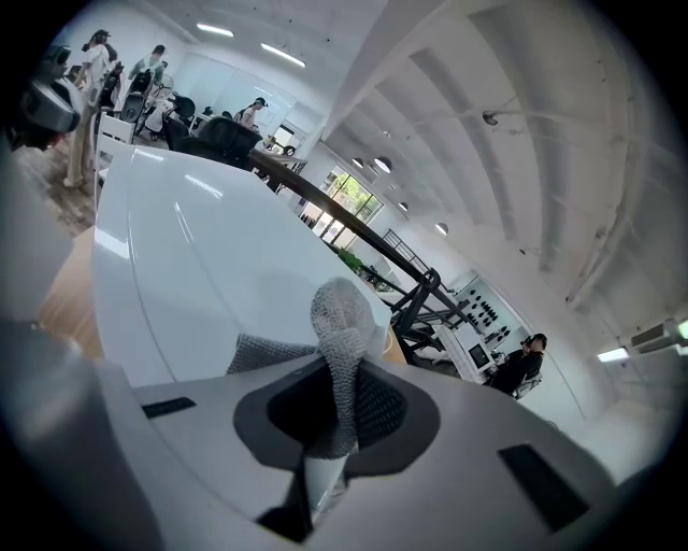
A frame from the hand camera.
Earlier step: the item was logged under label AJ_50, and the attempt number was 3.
Query: Which of these two is further from the camera: the spot at (384, 157), the spot at (477, 338)? Reply in plain English.
Result: The spot at (384, 157) is farther.
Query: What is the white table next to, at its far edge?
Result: A black office chair
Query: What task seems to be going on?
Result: A gripper seems to be handling a piece of fabric over a table.
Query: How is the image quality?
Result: It is a bright indoor fisheye view with dark corners, strong distortion and some softness.
Query: So which is further, the grey knitted cloth @ (342, 345) or the spot at (401, 265)? Reply in plain English.
Result: The spot at (401, 265) is the farther one.
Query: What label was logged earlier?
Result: AJ_50
